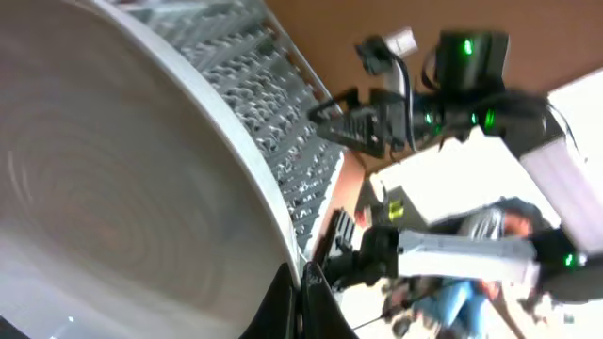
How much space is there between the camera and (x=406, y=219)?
283.8 centimetres

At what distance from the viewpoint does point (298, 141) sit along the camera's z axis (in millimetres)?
687

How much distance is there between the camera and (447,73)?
35.8cm

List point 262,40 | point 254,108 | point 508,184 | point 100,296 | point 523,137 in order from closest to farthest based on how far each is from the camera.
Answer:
point 100,296, point 523,137, point 254,108, point 262,40, point 508,184

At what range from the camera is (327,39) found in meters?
0.792

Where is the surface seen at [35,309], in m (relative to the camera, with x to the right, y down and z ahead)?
(-0.131, 0.068, 0.149)

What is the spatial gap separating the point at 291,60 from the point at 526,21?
536 millimetres

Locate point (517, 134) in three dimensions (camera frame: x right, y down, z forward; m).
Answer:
(0.251, -0.042, 0.353)

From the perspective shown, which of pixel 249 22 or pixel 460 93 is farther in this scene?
pixel 249 22

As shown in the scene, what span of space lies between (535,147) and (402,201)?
2580 mm

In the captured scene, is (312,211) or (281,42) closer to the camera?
(312,211)

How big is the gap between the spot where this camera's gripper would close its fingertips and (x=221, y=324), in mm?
71

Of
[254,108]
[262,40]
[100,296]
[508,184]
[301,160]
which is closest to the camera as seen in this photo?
[100,296]

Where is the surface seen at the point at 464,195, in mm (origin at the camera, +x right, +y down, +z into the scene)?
(1403, 217, 2637)

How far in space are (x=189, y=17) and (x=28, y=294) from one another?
1.882 feet

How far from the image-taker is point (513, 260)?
444 mm

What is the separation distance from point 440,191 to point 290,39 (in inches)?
92.63

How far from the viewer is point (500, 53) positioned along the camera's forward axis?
1.118 ft

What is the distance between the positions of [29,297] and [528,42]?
2.946 ft

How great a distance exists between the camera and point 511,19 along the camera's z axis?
0.669 m

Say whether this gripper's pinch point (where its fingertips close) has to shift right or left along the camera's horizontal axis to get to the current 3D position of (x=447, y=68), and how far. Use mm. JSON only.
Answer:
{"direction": "right", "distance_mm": 171}

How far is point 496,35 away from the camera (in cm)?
33.3

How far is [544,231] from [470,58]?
0.310 metres

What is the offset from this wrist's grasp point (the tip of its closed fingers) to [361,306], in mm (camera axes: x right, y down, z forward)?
(128, 259, 560)

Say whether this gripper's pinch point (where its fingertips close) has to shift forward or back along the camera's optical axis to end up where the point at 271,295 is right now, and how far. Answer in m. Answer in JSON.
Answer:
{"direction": "back", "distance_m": 0.024}

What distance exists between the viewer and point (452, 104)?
36.6cm
